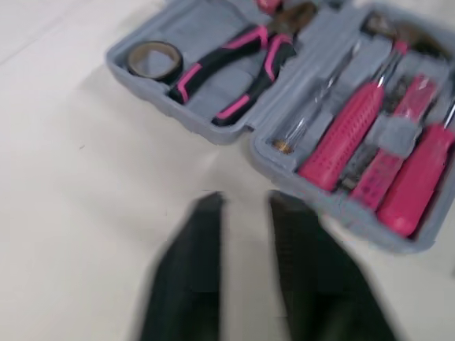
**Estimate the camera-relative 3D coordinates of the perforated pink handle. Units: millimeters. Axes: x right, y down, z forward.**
64, -6, 193

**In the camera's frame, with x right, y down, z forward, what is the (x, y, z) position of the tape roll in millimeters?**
-59, -94, 234

